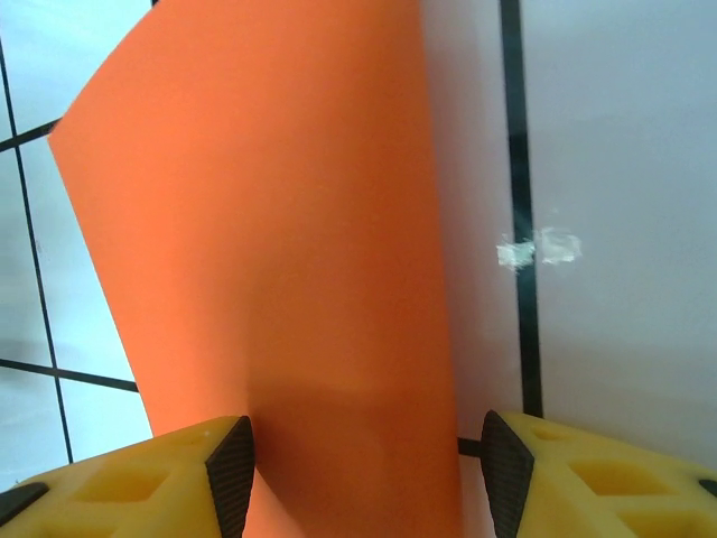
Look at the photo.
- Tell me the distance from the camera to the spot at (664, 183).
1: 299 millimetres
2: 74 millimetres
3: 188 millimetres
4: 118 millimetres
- 2
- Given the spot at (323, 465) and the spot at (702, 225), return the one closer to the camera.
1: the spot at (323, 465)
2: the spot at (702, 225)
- 2
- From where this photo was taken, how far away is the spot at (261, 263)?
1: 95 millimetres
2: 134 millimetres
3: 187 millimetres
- 1
